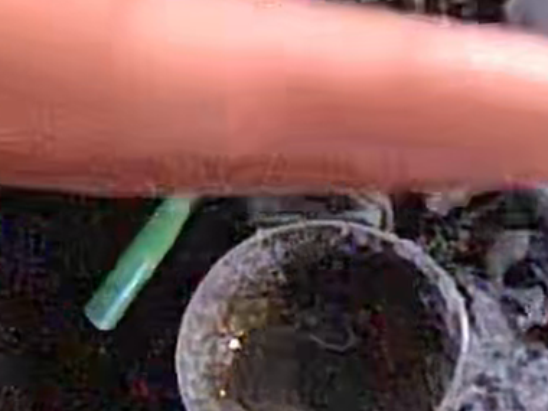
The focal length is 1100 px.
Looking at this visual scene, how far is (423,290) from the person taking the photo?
0.51m

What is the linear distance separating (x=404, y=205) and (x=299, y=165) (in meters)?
0.21

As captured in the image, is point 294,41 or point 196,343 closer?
point 294,41

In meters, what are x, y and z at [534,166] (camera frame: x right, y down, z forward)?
(0.068, -0.011, 0.306)

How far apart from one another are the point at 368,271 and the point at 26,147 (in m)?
0.23

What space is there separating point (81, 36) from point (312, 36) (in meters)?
0.06

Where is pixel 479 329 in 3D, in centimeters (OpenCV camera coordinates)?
(8.9, 5.4, 51.1)

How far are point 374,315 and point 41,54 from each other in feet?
0.85

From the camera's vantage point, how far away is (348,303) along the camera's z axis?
523mm

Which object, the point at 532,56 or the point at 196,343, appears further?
the point at 196,343

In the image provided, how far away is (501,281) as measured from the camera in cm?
51.1

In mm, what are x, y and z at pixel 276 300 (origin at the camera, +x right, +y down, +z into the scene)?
(0, 44, 529)

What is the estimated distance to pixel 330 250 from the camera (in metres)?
0.52

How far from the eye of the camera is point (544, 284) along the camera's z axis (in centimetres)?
50.7

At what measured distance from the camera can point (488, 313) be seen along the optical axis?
20.15 inches

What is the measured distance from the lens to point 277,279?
527 mm

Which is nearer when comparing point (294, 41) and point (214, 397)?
point (294, 41)

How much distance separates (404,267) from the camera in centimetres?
51.4

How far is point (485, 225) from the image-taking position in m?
0.52
